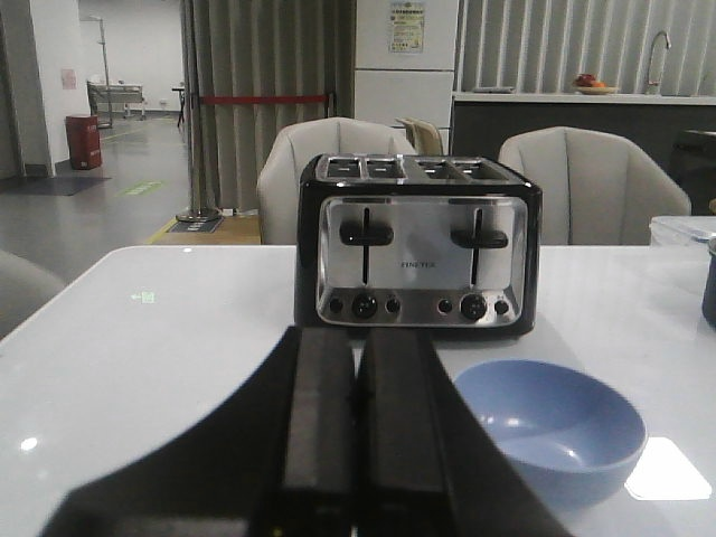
Which object, the spot at pixel column 236, row 276 or the spot at pixel column 451, row 518, has more distance to the camera?
The spot at pixel column 236, row 276
Which object, the spot at pixel column 363, row 432 or the spot at pixel column 36, row 384, has more distance to the camera?
The spot at pixel column 36, row 384
Which object, the spot at pixel column 337, row 444 or the spot at pixel column 345, row 232, has more distance to the camera?
The spot at pixel column 345, row 232
How distant is the spot at pixel column 345, row 232 from the spot at pixel column 236, row 276?
Approximately 0.290 m
what depth is the spot at pixel column 170, row 283 at
Approximately 0.754 m
what's the real distance the spot at pixel column 170, row 283 to the spot at pixel column 36, row 384
Approximately 0.263 m
